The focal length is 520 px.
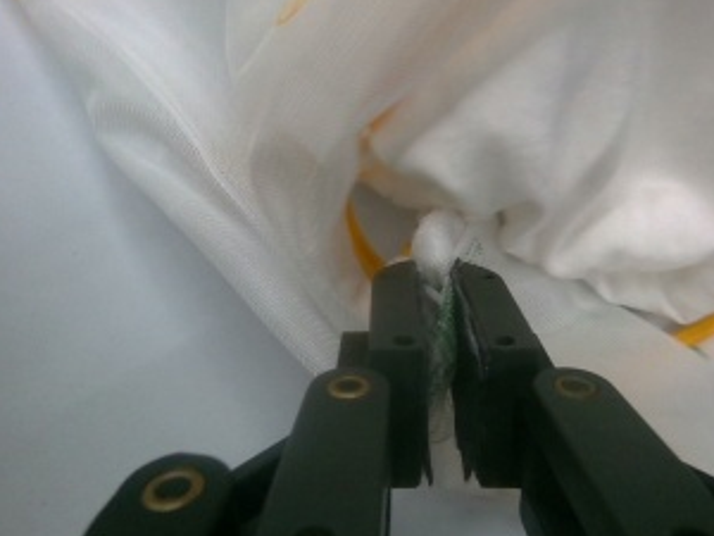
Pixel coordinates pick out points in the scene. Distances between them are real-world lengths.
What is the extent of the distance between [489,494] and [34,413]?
105 mm

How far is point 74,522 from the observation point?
0.112 m

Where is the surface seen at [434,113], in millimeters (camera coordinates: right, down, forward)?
(15, -29, 98)

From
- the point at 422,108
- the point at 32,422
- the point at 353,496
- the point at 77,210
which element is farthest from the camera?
the point at 77,210

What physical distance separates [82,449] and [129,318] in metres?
0.032

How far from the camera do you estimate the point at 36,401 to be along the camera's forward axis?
124mm

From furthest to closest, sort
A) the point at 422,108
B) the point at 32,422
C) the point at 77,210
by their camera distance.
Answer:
1. the point at 77,210
2. the point at 32,422
3. the point at 422,108

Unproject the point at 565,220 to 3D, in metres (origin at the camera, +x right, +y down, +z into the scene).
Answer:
(0.046, -0.011, 0.112)

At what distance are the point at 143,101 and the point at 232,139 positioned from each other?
2.7 centimetres

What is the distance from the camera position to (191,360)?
12.9cm

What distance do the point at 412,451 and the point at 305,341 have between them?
40 mm

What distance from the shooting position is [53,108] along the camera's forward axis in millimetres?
167

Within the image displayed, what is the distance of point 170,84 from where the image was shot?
12.7 cm

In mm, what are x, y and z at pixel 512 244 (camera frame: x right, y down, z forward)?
(36, -5, 117)

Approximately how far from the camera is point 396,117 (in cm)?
10.0

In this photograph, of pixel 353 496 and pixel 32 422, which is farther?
pixel 32 422

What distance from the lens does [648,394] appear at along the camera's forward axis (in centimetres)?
11.4

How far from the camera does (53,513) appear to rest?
113 mm

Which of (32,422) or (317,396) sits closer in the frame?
(317,396)

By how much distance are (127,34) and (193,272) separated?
6.8 centimetres

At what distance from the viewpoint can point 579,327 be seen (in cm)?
12.1

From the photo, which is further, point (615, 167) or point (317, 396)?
point (615, 167)
